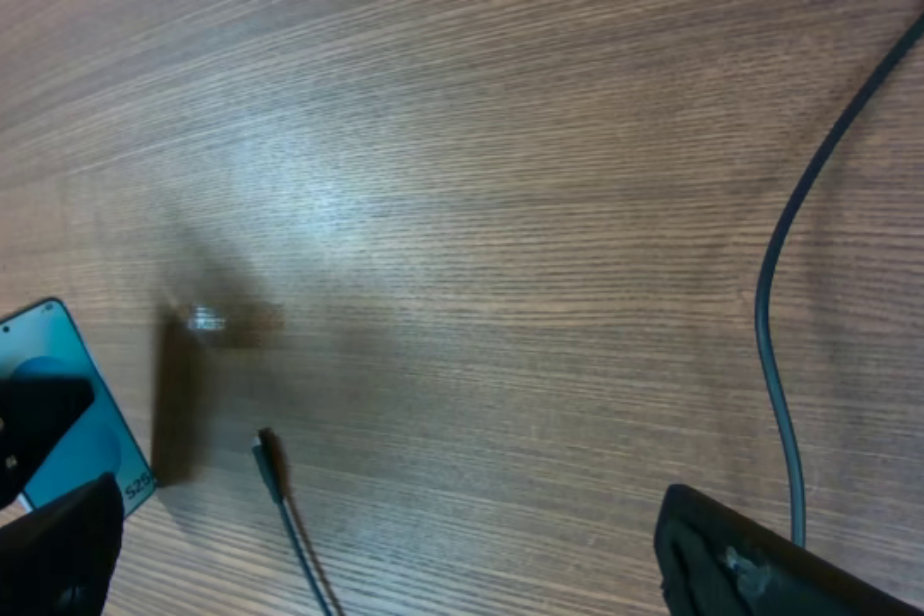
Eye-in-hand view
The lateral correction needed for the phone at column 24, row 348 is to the left.
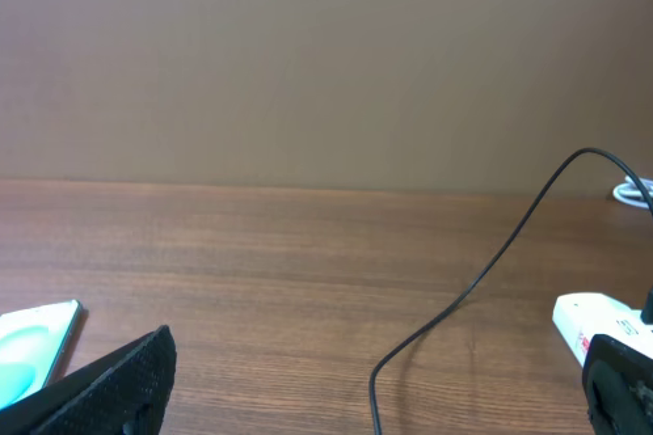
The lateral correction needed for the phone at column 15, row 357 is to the left.
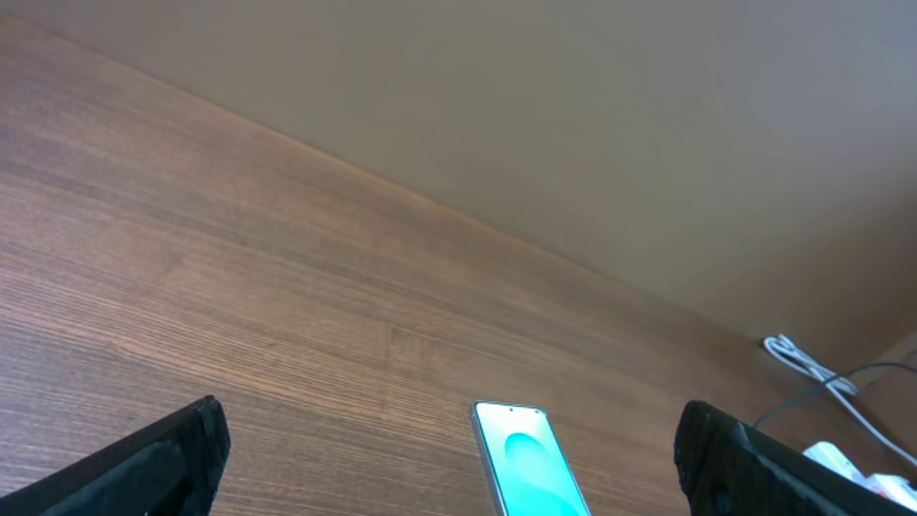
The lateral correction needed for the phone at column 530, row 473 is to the right.
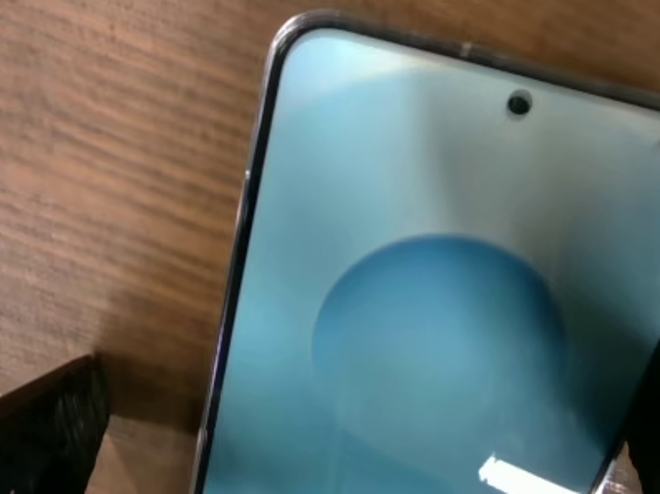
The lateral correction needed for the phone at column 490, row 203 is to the right.
